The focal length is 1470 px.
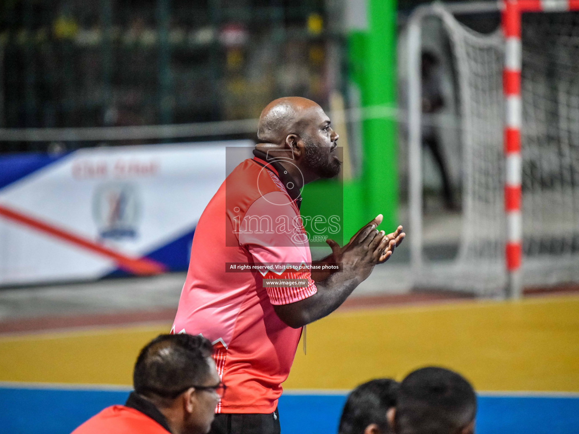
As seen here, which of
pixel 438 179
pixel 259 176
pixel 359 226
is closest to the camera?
pixel 259 176

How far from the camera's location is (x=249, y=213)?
4.96 meters

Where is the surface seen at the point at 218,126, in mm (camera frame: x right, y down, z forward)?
(-1268, -1619, 26152)

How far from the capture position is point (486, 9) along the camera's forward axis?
17.5m

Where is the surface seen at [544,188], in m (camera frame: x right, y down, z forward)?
(4.15, -0.47, 23.91)

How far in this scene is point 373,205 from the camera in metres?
24.2

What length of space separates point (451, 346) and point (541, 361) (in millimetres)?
1271

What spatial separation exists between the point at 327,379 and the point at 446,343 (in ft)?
7.15

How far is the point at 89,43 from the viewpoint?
26659 mm

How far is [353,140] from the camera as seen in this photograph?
82.1 feet

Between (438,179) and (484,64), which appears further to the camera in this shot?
(438,179)

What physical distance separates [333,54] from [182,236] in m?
8.67

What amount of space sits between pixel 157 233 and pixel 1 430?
9.72 metres

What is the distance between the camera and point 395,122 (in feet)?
82.6

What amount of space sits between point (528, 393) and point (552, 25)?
50.3 feet

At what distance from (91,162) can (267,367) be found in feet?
46.5

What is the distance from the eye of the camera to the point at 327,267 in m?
5.26

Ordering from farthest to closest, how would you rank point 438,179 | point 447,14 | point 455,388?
1. point 438,179
2. point 447,14
3. point 455,388

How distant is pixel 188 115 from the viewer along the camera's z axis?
2735 centimetres

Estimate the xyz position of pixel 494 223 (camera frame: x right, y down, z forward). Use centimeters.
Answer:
(274, 8, 1962)

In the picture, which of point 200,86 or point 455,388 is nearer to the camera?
point 455,388

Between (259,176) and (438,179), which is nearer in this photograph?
(259,176)

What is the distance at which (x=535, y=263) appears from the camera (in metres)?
21.3
